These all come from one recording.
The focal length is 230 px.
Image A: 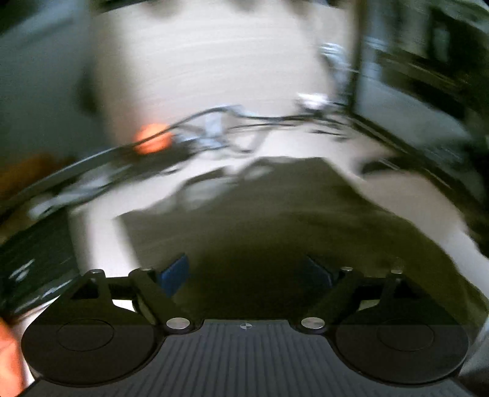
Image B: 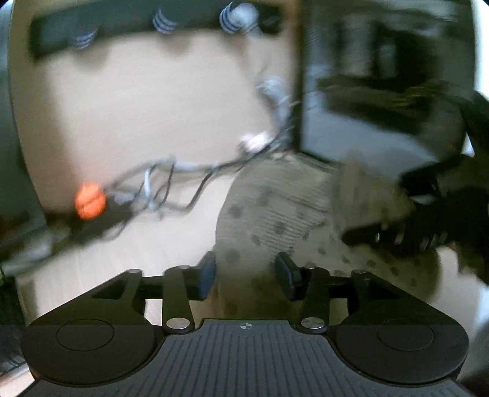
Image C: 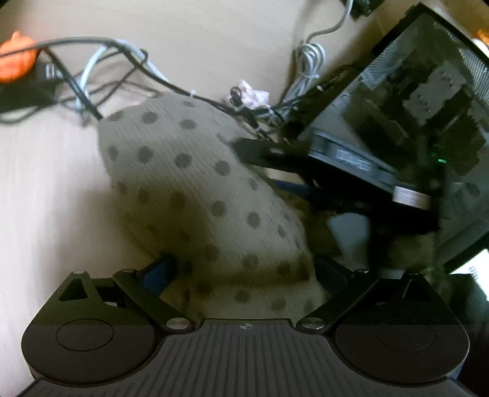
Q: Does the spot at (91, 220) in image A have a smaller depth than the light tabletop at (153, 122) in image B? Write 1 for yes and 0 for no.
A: 1
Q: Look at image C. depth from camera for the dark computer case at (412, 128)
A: 26.5 cm.
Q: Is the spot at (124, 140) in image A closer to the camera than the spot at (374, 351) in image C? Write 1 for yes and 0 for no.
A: 0
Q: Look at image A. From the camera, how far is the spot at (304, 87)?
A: 45.6 cm.
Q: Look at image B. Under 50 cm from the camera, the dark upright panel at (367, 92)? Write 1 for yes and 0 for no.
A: 1
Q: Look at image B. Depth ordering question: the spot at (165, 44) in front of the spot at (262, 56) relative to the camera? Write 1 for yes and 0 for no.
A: 1
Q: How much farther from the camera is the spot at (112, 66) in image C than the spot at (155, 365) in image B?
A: 16.3 cm.
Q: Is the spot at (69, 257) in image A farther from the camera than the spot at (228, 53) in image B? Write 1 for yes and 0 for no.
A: 0
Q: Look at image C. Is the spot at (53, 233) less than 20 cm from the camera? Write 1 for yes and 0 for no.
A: 1
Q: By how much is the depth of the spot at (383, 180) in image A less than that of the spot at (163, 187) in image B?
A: 7.6 cm.
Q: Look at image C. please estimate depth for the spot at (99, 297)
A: 6.4 cm.
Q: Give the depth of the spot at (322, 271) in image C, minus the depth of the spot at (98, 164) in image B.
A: -19.7 cm.
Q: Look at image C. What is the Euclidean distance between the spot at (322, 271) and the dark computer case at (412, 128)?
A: 29.3 cm.
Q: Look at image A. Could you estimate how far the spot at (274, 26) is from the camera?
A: 34.3 cm.
